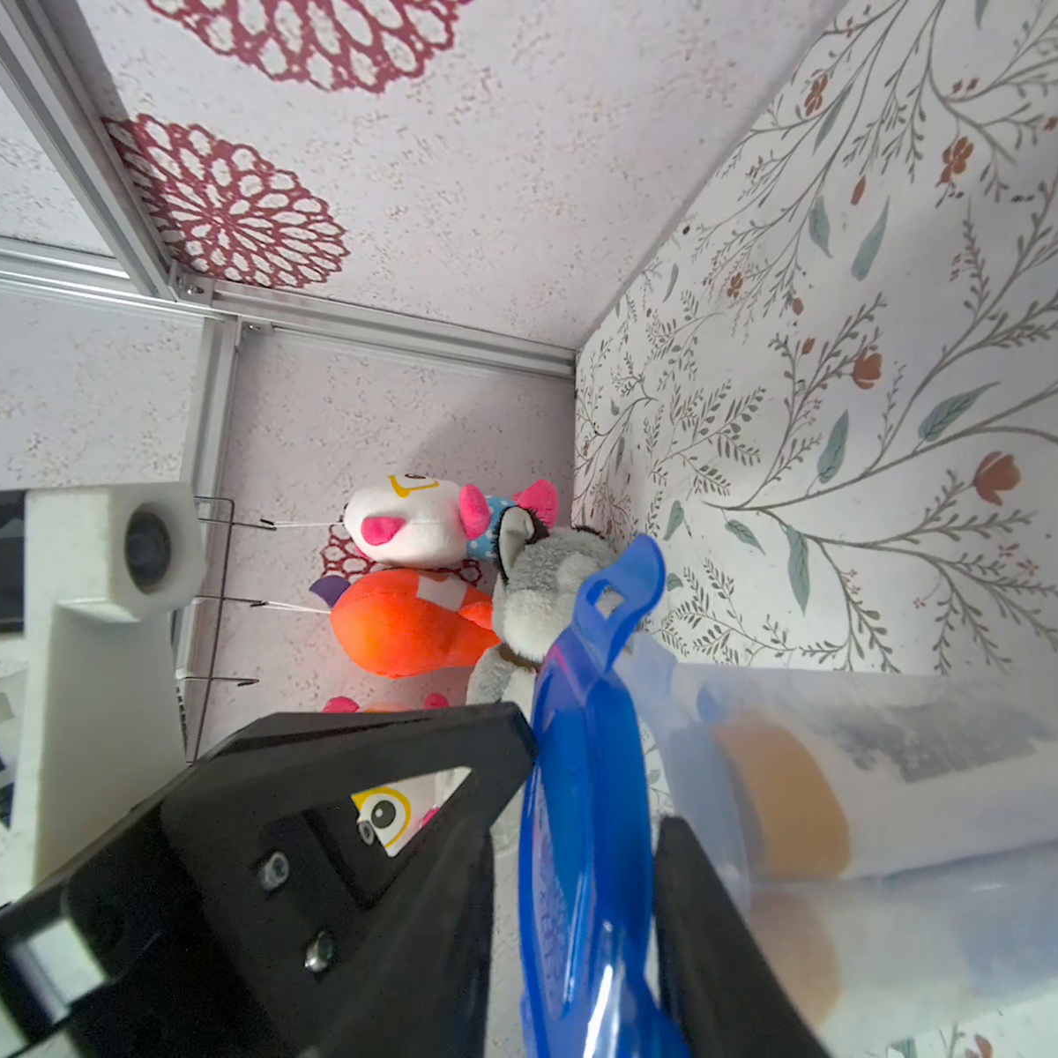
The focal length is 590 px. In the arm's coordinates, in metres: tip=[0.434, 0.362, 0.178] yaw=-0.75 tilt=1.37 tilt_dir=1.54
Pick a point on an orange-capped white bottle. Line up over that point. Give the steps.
Orange-capped white bottle: pixel (916, 786)
Going straight down, the gripper lands at: (835, 846)
Error right in the picture: about -0.006 m, after correcting for the viewing angle (in raw pixels, the point is right of the landing spot)
Error up in the picture: about 0.009 m
Picture right, in the arm's axes = (cos(yaw), sin(yaw)) = (cos(-0.75), sin(-0.75)) = (0.732, -0.682)
Picture up, in the arm's axes = (-sin(yaw), cos(yaw)) = (0.682, 0.732)
Move = error right * picture right + error up * picture up = -0.006 * (0.732, -0.682) + 0.009 * (0.682, 0.732) = (0.002, 0.011) m
Goal = tip + move = (0.434, 0.362) + (0.002, 0.011) = (0.436, 0.373) m
Length of the move = sqrt(0.002^2 + 0.011^2) = 0.011 m
Lined up before the move (within 0.02 m)? 0.011 < 0.02, so yes
